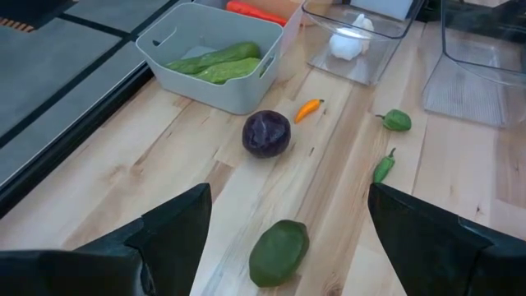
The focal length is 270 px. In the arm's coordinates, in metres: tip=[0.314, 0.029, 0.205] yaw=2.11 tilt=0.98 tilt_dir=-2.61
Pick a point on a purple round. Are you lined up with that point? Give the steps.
Purple round: pixel (266, 134)
Where the gripper would land if lowered vertically: (274, 281)
Gap right in the picture ≈ -0.007 m
Gap up in the picture ≈ 0.163 m
Picture right, in the arm's axes = (cos(yaw), sin(yaw)) = (cos(2.11), sin(2.11)) = (-0.513, 0.858)
Picture up, in the arm's axes = (-sin(yaw), cos(yaw)) = (-0.858, -0.513)
Move = gap right × picture right + gap up × picture up = -0.007 × (-0.513, 0.858) + 0.163 × (-0.858, -0.513) = (-0.136, -0.090) m
New position = tip + move = (0.314, 0.029) + (-0.136, -0.090) = (0.178, -0.061) m
Distance to move = √((-0.136)² + (-0.090)²) = 0.163 m
Lined up (within 0.02 m)? 0.163 ≥ 0.02, so no
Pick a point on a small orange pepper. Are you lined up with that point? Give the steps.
Small orange pepper: pixel (308, 108)
Where the gripper would land if lowered vertically: (274, 281)
Gap right in the picture ≈ 0.056 m
Gap up in the picture ≈ 0.242 m
Picture right, in the arm's axes = (cos(yaw), sin(yaw)) = (cos(2.11), sin(2.11)) = (-0.513, 0.858)
Picture up, in the arm's axes = (-sin(yaw), cos(yaw)) = (-0.858, -0.513)
Move = gap right × picture right + gap up × picture up = 0.056 × (-0.513, 0.858) + 0.242 × (-0.858, -0.513) = (-0.236, -0.076) m
New position = tip + move = (0.314, 0.029) + (-0.236, -0.076) = (0.078, -0.047) m
Distance to move = √((-0.236)² + (-0.076)²) = 0.248 m
Lined up (within 0.02 m)? 0.248 ≥ 0.02, so no
